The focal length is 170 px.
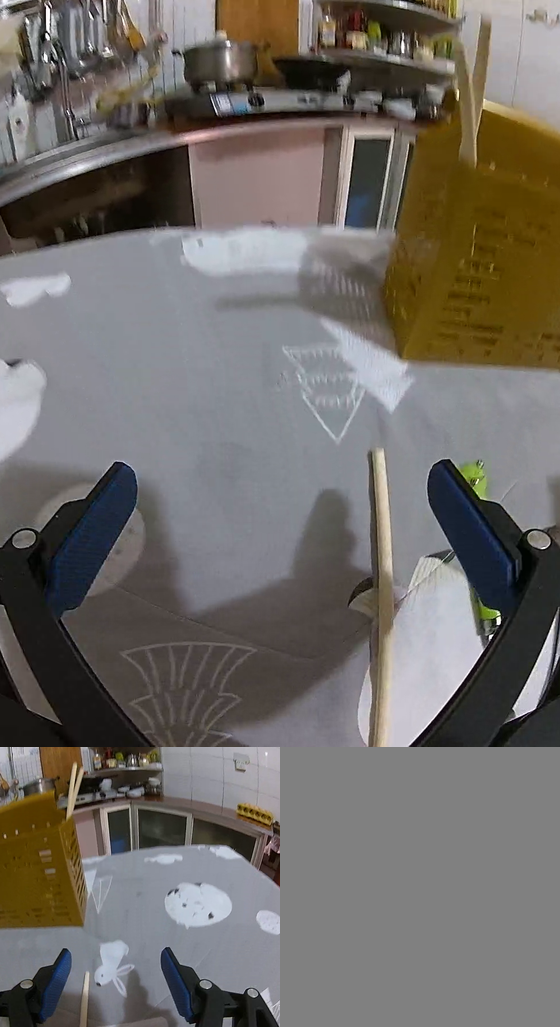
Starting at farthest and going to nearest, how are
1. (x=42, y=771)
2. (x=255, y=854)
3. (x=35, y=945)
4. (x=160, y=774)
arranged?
(x=160, y=774) > (x=42, y=771) > (x=255, y=854) > (x=35, y=945)

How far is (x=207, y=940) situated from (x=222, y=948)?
0.021 m

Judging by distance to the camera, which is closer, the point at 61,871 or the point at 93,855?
the point at 61,871

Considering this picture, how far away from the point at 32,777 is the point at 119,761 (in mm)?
873

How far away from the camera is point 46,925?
204 millimetres

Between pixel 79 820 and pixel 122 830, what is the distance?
0.411 m

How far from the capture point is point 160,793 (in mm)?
1686

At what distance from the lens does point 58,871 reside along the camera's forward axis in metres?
0.166

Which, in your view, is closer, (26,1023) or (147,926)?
(26,1023)

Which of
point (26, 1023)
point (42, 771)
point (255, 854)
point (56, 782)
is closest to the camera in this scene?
point (26, 1023)

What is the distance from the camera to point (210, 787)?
4.458 feet

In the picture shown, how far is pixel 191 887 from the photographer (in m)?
0.280

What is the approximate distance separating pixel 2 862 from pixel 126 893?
179 mm

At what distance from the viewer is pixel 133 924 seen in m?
0.213

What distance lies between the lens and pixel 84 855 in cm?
129.6

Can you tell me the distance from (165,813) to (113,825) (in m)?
0.417

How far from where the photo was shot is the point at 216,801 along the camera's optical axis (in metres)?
1.400

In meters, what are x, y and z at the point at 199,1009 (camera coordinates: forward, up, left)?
(0.060, -0.053, -0.029)

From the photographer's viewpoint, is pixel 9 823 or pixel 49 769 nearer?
pixel 9 823

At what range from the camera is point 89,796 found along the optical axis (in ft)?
3.695

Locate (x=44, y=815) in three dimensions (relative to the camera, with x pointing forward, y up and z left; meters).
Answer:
(0.194, 0.100, 0.123)

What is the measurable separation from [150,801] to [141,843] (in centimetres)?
41.4

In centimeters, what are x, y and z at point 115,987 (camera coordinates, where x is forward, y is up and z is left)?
(14.6, -9.6, 2.1)
